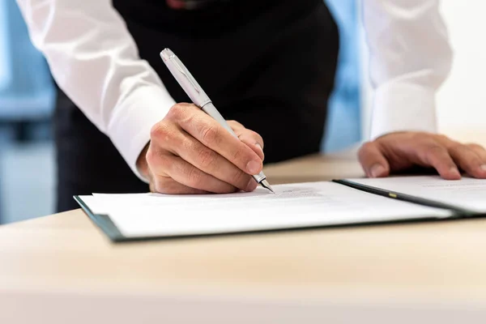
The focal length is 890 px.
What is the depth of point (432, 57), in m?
0.95
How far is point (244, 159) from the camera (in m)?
0.65
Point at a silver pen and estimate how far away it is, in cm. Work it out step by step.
Position in the image: (201, 99)
Opposite edges: (164, 50), (274, 191)
Apparent size = sqrt((274 - 164)^2 + (191 - 50)^2) = 179 px
Physical size ≈ 13.8 cm
Distance from the camera = focal length * physical size / apparent size = 890 * 13.8 / 179 = 68.6 cm
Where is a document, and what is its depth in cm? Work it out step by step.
Position in the image: (245, 211)
Opposite edges: (89, 214), (449, 211)
Apparent size = sqrt((449 - 89)^2 + (214 - 211)^2) = 360 px
Physical size ≈ 23.3 cm
Distance from the camera = focal length * physical size / apparent size = 890 * 23.3 / 360 = 57.6 cm
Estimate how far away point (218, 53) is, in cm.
99.9
